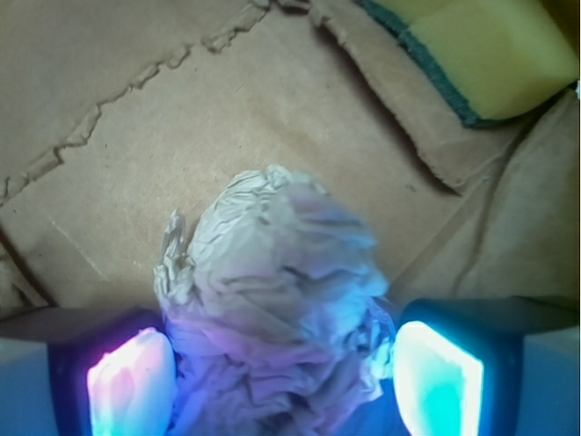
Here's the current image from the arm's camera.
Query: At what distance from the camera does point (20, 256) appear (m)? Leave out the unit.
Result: 0.073
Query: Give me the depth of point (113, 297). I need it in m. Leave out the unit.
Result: 0.075
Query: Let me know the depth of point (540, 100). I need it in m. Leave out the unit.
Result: 0.077
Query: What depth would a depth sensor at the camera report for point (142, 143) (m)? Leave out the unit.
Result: 0.080
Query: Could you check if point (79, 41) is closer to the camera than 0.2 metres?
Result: yes
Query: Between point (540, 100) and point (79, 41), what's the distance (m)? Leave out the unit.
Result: 0.134
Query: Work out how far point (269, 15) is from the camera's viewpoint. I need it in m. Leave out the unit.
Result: 0.087
